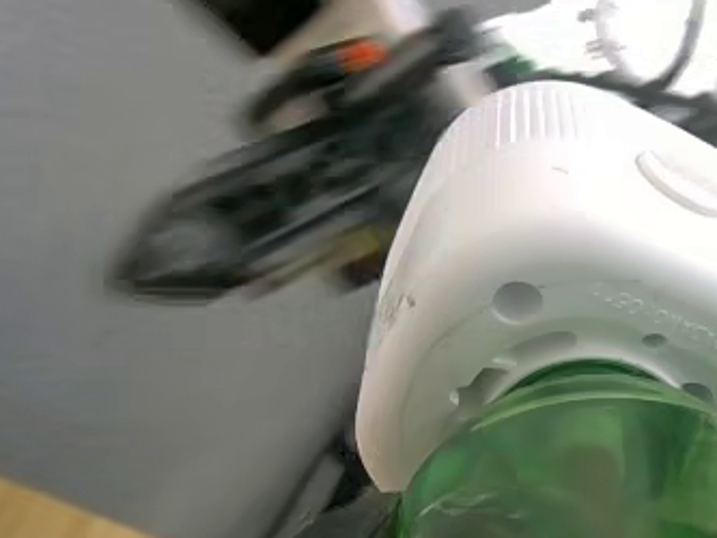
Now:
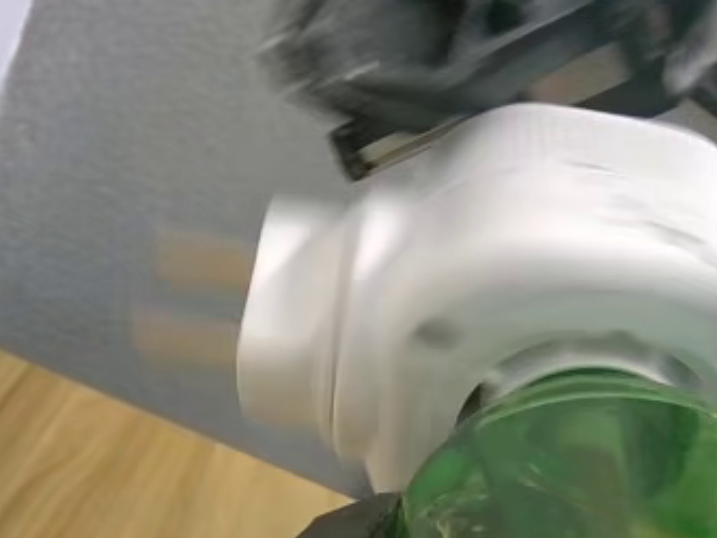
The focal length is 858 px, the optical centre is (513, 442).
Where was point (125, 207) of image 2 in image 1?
[3, 262]
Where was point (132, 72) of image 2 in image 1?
[11, 124]
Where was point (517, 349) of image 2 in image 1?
moved
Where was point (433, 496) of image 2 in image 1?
on the gripper
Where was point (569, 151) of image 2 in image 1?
moved
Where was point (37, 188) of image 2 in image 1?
out of view
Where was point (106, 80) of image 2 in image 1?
out of view
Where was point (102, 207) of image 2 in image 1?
out of view
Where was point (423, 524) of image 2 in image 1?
on the gripper
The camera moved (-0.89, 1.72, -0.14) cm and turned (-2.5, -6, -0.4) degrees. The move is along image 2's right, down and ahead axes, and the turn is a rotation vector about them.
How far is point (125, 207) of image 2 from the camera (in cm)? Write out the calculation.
Match in image 1: (3, 262)
Lens distortion: small
Corrected for the turn = (3, 262) rotated by (2.5, 6, 0.4) degrees = (115, 230)
Disparity in y = 230 - 207 = 23 px
Pixels from centre = 230 - 442 = -212 px
Depth = (focal length · move down - pixels from centre · move ahead) / disparity = (858 · 1.72 - (-212) · (-0.14)) / 23 = (1475.76 - 29.68) / 23 = 1446.08 / 23 = 62.9 cm
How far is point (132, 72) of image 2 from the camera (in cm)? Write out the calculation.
Match in image 1: (11, 124)
Lens distortion: small
Corrected for the turn = (11, 124) rotated by (2.5, 6, 0.4) degrees = (120, 96)
Disparity in y = 96 - 72 = 24 px
Pixels from centre = 96 - 442 = -346 px
Depth = (focal length · move down - pixels from centre · move ahead) / disparity = (858 · 1.72 - (-346) · (-0.14)) / 24 = (1475.76 - 48.44) / 24 = 1427.32 / 24 = 59.5 cm
